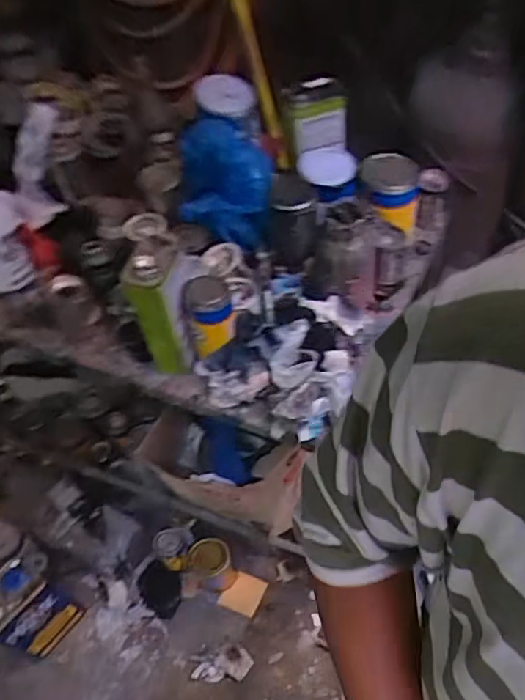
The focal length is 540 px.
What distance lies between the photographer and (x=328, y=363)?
2.837ft

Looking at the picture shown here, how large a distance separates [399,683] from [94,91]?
1.19 m

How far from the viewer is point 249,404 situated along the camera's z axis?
0.89m

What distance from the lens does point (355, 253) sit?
91.3 cm

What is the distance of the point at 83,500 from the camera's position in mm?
1453

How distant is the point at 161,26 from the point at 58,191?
592 millimetres

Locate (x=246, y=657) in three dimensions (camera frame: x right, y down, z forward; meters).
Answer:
(-0.049, 0.774, 1.232)

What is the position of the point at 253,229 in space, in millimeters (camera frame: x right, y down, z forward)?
(-1, -179, 1041)

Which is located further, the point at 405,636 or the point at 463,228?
the point at 463,228

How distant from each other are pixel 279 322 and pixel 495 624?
732 millimetres

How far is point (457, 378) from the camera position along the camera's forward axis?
8.12 inches

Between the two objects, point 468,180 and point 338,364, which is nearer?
point 338,364

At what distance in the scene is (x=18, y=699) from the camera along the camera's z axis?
4.066ft

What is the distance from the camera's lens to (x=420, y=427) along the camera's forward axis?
8.89 inches

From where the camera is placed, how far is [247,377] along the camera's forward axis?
2.934 ft

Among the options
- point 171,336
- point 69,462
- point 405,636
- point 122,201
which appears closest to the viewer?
point 405,636

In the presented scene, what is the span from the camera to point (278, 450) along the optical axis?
1.05m

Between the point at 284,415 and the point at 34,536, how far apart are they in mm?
932

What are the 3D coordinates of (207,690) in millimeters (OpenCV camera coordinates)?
(-145, 825, 1179)

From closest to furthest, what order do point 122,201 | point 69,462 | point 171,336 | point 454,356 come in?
1. point 454,356
2. point 171,336
3. point 122,201
4. point 69,462

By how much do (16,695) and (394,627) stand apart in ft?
4.10

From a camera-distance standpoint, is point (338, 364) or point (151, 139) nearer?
point (338, 364)

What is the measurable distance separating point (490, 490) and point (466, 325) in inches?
2.59
